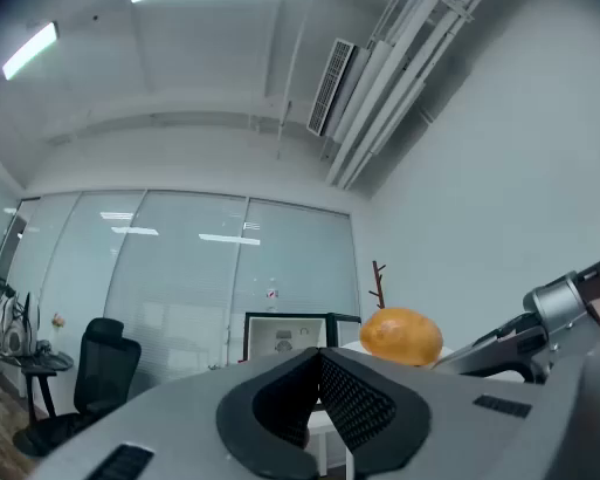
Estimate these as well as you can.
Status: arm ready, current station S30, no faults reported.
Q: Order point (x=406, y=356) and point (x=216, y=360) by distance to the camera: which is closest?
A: That's point (x=406, y=356).
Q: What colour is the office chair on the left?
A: The office chair is black.
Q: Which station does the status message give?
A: Station S30.
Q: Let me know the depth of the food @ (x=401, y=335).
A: I'd estimate 147mm.
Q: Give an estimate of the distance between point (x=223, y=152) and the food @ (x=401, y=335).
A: Estimated: 2281mm.
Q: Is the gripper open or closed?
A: The gripper is closed, with its fingertips touching.
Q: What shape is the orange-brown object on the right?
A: A rounded oval.
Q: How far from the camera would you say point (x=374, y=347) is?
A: Around 161mm.
